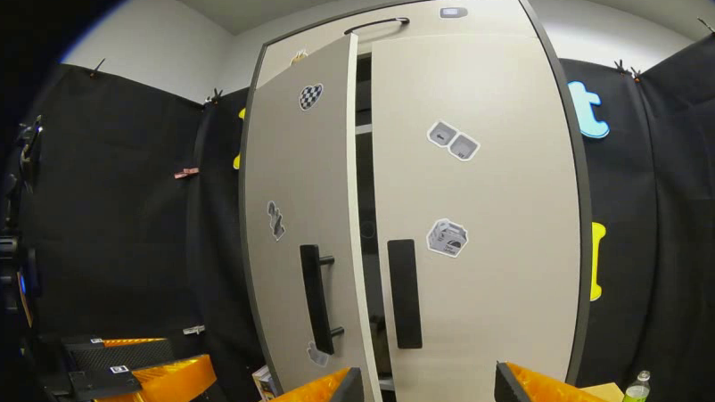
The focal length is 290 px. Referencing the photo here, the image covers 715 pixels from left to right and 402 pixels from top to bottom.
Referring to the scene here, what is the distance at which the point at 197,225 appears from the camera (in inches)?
49.40

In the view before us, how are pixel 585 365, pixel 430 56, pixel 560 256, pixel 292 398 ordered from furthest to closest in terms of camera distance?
pixel 585 365
pixel 430 56
pixel 560 256
pixel 292 398

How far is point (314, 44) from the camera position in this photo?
0.47 meters

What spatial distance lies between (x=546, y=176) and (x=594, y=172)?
2.478 ft

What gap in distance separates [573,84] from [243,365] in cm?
203.2

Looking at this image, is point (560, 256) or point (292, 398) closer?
point (292, 398)

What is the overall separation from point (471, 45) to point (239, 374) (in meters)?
1.61

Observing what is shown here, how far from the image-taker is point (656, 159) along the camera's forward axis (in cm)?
63.2

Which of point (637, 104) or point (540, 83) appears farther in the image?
point (637, 104)

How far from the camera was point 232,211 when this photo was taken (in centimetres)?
121.9

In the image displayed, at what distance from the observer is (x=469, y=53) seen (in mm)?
353

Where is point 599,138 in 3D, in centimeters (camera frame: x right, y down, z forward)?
(86.6, -31.7, 76.0)

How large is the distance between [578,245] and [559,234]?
0.105ft

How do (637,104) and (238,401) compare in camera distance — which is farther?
(238,401)

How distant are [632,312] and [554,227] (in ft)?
3.08

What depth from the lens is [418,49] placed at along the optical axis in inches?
15.05

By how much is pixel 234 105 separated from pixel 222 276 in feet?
3.15

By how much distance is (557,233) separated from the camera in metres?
0.29

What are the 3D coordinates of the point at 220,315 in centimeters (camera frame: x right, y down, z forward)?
(-68.4, 56.4, 114.9)

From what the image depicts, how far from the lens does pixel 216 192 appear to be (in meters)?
1.26

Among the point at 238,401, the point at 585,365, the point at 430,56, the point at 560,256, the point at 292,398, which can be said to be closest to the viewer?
the point at 292,398

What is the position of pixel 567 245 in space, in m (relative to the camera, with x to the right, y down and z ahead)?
(0.261, 0.056, 0.283)

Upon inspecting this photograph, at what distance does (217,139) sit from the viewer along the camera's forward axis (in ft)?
4.35
